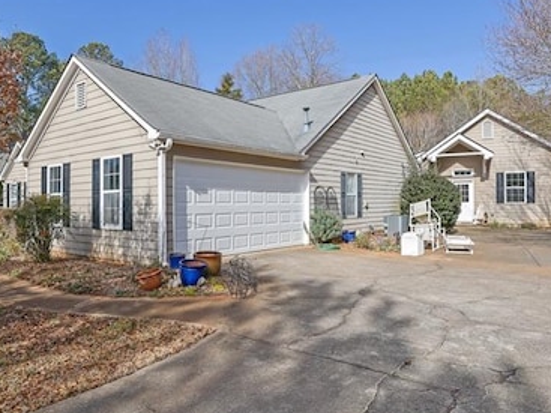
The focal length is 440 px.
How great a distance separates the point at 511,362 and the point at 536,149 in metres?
18.2

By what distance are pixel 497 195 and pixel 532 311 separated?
15.9 meters

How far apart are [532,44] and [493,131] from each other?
38.5 feet

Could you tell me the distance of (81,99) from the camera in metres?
11.1

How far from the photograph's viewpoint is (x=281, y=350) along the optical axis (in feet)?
14.3

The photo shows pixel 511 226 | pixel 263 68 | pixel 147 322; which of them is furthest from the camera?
pixel 263 68

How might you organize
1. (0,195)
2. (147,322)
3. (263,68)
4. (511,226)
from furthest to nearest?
(263,68) > (0,195) > (511,226) > (147,322)

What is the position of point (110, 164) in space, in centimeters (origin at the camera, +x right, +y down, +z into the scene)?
(-385, -98, 1027)

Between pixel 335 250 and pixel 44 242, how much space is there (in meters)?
7.26

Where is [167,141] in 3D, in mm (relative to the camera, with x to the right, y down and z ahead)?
(-2167, -1298, 8821)

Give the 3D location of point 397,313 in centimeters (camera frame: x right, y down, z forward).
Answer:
(157, 137, 564)

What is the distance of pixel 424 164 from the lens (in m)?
20.7

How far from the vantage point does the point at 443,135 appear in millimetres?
30175

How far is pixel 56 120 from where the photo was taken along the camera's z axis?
1198cm

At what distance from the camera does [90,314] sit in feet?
19.1

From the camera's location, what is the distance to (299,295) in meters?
6.72

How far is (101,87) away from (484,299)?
9139 mm

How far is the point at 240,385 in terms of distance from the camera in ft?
11.8

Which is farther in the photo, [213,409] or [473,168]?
[473,168]

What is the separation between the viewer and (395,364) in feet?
13.0

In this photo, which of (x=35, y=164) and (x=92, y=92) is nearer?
(x=92, y=92)

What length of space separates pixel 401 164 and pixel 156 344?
46.5ft

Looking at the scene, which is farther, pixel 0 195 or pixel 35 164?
pixel 0 195
